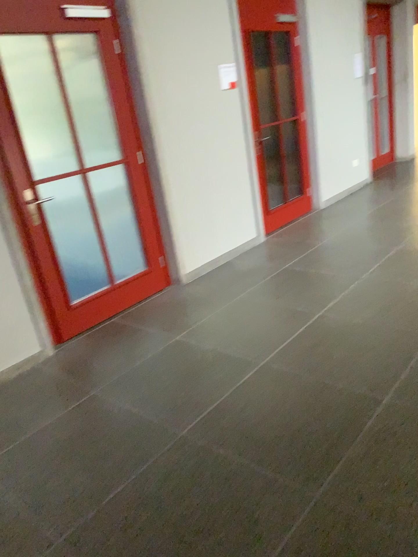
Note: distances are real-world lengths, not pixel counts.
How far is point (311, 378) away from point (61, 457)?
1.29 meters

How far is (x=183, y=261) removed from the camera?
4.03m

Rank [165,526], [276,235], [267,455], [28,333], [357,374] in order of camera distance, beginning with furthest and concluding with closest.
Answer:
1. [276,235]
2. [28,333]
3. [357,374]
4. [267,455]
5. [165,526]

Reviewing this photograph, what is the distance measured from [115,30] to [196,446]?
2.79 meters

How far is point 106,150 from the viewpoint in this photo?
145 inches

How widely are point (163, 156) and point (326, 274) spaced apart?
1.63m

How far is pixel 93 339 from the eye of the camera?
328cm

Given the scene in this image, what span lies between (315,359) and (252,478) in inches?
36.6

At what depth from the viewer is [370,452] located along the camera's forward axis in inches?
73.7

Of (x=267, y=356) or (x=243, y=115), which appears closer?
(x=267, y=356)

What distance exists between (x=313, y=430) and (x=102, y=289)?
200cm

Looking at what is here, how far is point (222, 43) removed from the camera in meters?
4.14

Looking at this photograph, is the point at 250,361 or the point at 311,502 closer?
the point at 311,502

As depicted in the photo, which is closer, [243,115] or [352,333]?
[352,333]

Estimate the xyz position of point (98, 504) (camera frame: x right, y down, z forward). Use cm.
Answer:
(-44, 92, 183)

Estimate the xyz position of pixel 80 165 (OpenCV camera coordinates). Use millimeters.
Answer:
(-890, -748, 3225)

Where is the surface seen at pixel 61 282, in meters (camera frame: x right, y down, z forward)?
(-1.02, 0.07, 3.19)

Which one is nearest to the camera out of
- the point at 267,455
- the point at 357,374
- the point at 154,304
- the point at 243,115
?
the point at 267,455

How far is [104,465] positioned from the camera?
2.04 metres

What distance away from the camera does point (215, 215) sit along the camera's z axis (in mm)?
4344

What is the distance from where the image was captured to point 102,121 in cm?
355

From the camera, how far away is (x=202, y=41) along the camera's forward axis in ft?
12.9

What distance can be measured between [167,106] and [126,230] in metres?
1.06
